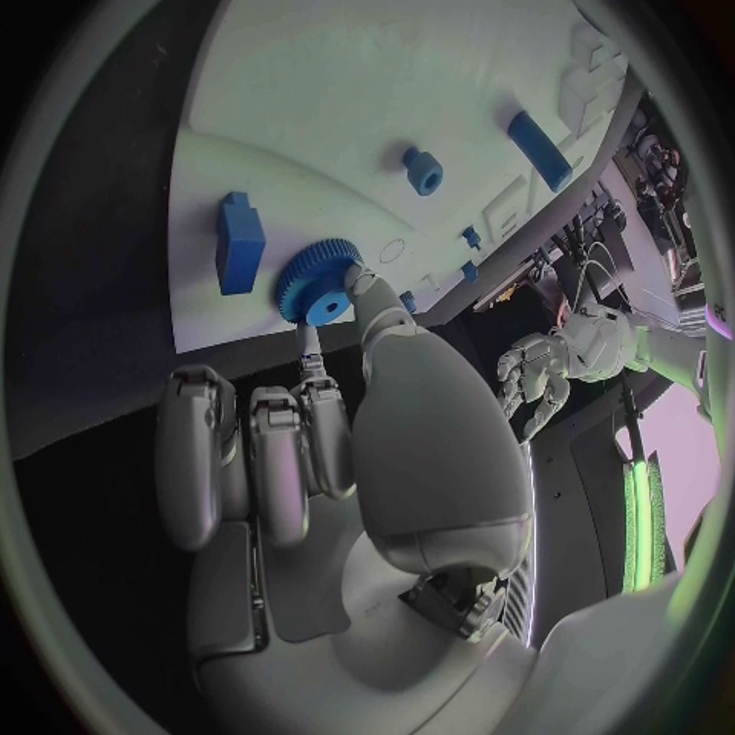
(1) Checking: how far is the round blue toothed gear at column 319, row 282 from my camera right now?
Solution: 11.4 cm
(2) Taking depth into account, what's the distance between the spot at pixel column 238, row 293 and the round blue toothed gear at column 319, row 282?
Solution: 5.5 cm
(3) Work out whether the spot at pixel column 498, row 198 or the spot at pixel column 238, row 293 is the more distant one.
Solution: The spot at pixel column 498, row 198
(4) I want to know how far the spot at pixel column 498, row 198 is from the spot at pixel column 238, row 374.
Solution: 30.3 cm
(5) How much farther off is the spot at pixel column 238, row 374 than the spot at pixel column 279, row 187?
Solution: 13.4 cm
